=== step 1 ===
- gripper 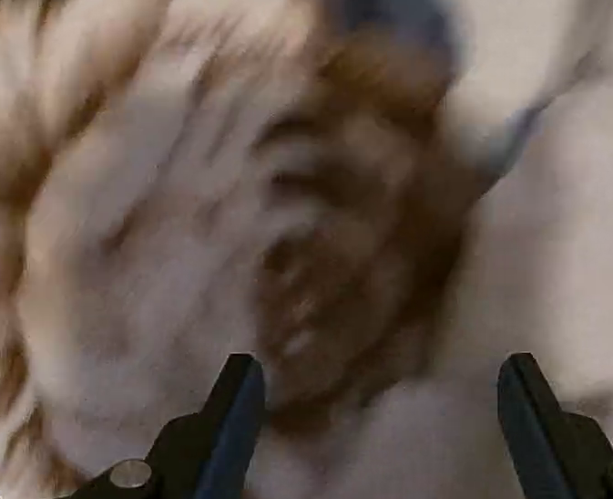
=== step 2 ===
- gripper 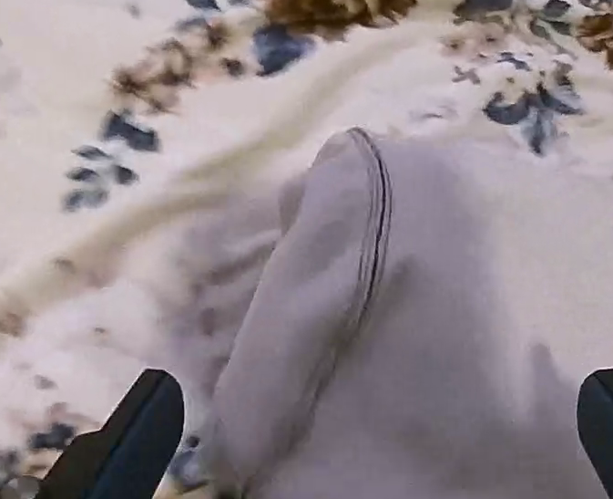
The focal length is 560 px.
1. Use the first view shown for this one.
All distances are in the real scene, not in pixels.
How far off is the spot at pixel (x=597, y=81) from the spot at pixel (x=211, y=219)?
A straight line from the spot at pixel (x=211, y=219) to the spot at pixel (x=597, y=81) would be 0.145m long.
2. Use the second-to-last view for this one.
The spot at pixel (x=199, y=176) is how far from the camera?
From where the picture was taken, the spot at pixel (x=199, y=176) is about 0.140m away.
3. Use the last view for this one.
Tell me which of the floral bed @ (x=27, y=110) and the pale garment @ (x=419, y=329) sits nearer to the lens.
Comparing how far the floral bed @ (x=27, y=110) and the pale garment @ (x=419, y=329) are from the camera, the nearer is the pale garment.
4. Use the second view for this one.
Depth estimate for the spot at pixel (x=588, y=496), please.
The scene depth at the spot at pixel (x=588, y=496) is 0.109m.
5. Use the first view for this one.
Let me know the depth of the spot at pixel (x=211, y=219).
The camera is separated from the spot at pixel (x=211, y=219) by 0.141m.
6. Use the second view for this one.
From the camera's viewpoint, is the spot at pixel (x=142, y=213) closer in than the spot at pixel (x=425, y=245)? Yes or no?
No.
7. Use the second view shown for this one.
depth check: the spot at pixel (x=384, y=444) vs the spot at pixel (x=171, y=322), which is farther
Ranking the spot at pixel (x=384, y=444) and the spot at pixel (x=171, y=322) by depth, the farther comes out as the spot at pixel (x=171, y=322).
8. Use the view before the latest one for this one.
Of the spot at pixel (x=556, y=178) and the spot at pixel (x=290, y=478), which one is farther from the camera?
Of the spot at pixel (x=290, y=478) and the spot at pixel (x=556, y=178), the camera is farther from the spot at pixel (x=556, y=178).
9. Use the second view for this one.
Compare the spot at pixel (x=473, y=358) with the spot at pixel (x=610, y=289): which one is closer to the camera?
Of the spot at pixel (x=473, y=358) and the spot at pixel (x=610, y=289), the camera is closer to the spot at pixel (x=473, y=358).
